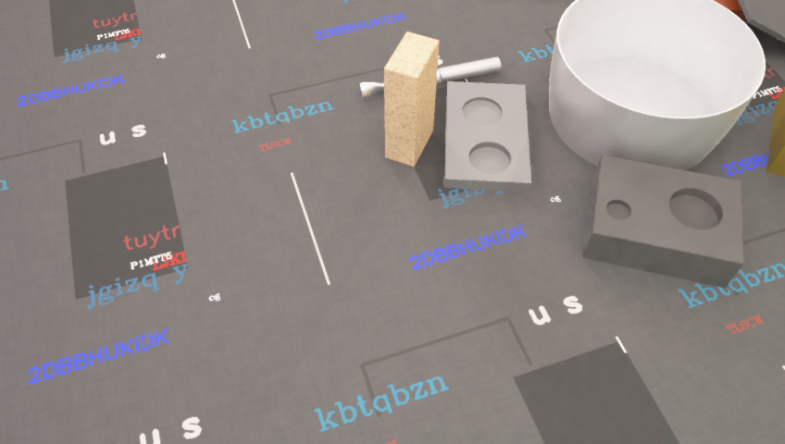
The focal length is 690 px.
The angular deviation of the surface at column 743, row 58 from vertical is 3°.
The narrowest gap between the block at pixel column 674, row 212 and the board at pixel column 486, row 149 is 4.1cm.
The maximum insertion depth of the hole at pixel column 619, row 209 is 0.4cm.
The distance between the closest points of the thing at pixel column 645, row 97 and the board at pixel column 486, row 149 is 1.7cm.
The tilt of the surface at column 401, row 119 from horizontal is 90°.
